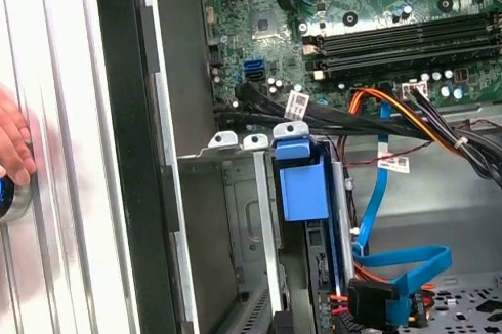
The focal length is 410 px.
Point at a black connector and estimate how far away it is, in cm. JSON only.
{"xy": [370, 297], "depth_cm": 12.4}
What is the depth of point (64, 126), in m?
0.384
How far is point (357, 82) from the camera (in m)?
0.325
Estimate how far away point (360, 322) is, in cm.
12.5
